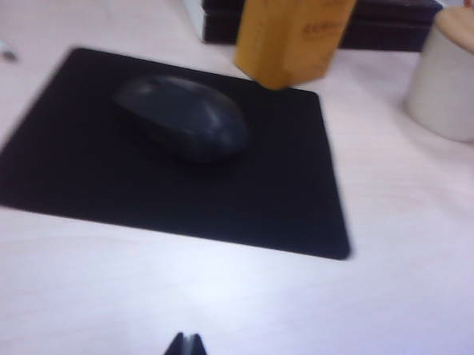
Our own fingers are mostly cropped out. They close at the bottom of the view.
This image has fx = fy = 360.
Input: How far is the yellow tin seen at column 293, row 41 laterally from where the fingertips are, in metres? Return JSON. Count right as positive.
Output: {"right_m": 0.064}
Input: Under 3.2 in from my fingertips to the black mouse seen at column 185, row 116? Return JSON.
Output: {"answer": false}
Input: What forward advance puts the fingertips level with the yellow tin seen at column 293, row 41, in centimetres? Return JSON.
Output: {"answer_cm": 25.9}
